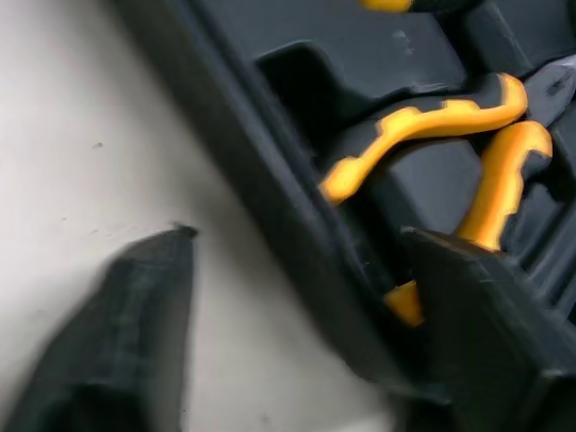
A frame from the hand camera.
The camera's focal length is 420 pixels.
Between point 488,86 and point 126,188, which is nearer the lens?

point 126,188

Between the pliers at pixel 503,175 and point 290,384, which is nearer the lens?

point 290,384

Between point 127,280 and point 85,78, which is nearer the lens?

point 127,280

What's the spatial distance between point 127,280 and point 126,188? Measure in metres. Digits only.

0.036

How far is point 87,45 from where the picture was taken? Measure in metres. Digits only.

0.100

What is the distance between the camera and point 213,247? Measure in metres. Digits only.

0.104

